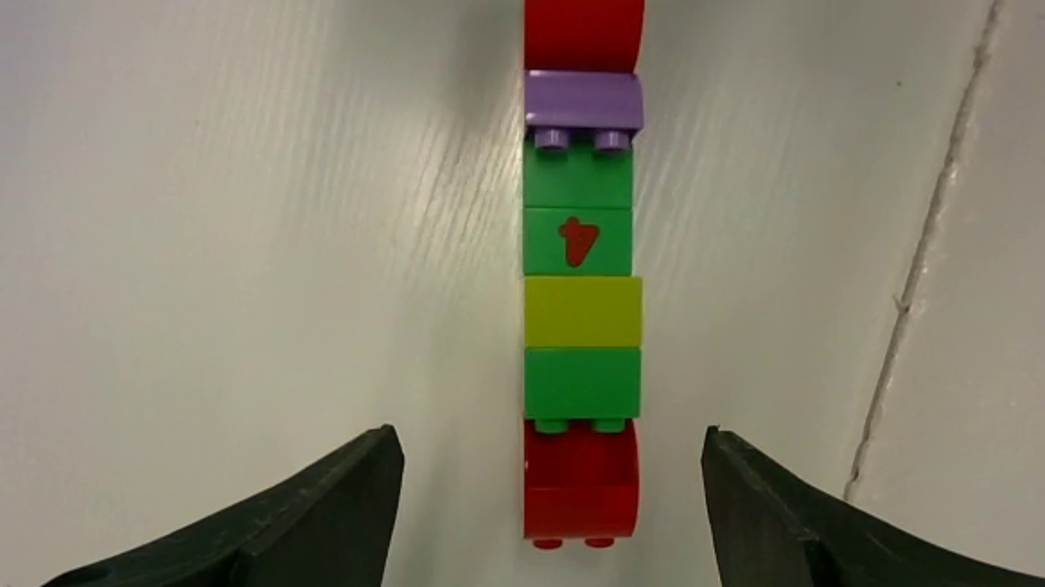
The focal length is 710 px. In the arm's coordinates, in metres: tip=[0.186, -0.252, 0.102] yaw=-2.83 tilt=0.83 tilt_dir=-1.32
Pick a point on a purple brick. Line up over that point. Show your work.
Purple brick: pixel (600, 105)
Where the gripper would land: (546, 421)
Offset right in the picture ≈ 0.016 m
Offset up in the picture ≈ 0.084 m
Picture right, in the arm's axes = (cos(yaw), sin(yaw)) = (cos(-2.83), sin(-2.83)) = (-0.952, -0.307)
Picture up, in the arm's axes = (-sin(yaw), cos(yaw)) = (0.307, -0.952)
Move = offset right × picture right + offset up × picture up = 0.016 × (-0.952, -0.307) + 0.084 × (0.307, -0.952) = (0.011, -0.085) m
Goal = tip + move = (0.186, -0.252) + (0.011, -0.085) = (0.197, -0.337) m
Length of the move = √(0.011² + (-0.085)²) = 0.086 m
Already lined up (within 0.02 m)? 0.086 ≥ 0.02, so no
